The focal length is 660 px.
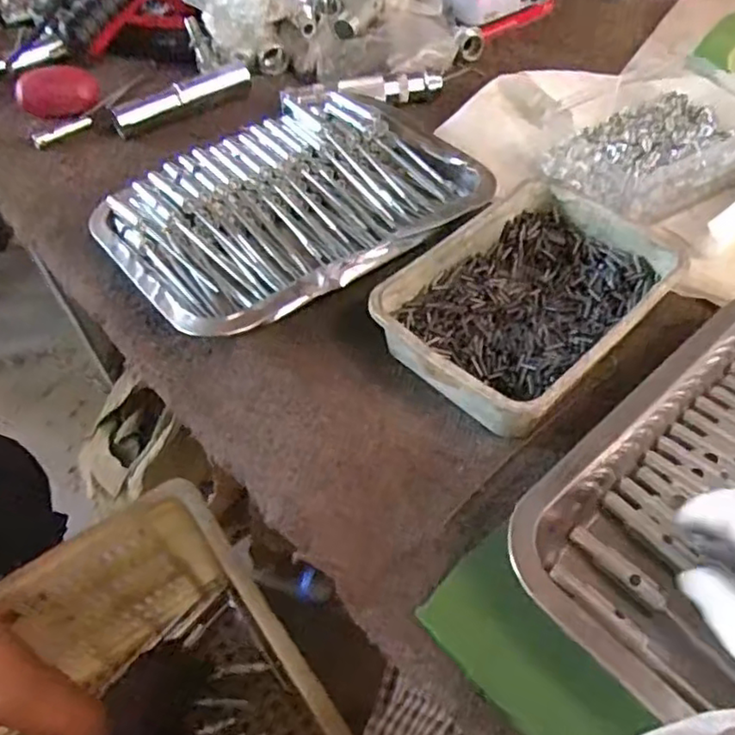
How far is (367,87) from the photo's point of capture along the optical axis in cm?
56.9

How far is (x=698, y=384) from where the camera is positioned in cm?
38.2

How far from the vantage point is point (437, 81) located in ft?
1.881

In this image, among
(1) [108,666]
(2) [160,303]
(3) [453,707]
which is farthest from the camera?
(1) [108,666]

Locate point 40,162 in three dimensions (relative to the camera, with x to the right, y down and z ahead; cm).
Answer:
(-27.3, -17.1, 54.6)

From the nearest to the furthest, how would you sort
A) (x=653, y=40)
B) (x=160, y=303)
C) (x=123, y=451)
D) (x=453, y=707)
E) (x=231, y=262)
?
(x=453, y=707)
(x=160, y=303)
(x=231, y=262)
(x=653, y=40)
(x=123, y=451)

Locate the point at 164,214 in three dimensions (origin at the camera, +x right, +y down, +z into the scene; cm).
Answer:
(-13.7, -10.3, 44.2)

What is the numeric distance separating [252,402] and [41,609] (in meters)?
0.473

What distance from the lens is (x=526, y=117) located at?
0.563m

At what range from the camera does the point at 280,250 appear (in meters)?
0.452

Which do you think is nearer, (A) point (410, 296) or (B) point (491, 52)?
(A) point (410, 296)

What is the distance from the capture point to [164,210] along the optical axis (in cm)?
44.4

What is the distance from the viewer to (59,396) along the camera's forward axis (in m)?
1.060

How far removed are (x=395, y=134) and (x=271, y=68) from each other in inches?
7.45

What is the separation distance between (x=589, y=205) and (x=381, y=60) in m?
0.266

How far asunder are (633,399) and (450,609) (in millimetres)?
147

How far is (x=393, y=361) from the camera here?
1.367ft

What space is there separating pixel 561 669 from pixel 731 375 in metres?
0.199

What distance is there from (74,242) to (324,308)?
0.671 ft

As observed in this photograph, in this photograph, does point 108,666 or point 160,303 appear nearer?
point 160,303

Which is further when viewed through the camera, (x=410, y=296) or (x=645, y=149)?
(x=645, y=149)

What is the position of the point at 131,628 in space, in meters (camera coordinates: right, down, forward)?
(-0.298, 0.330, 0.827)

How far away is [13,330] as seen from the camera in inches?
50.06
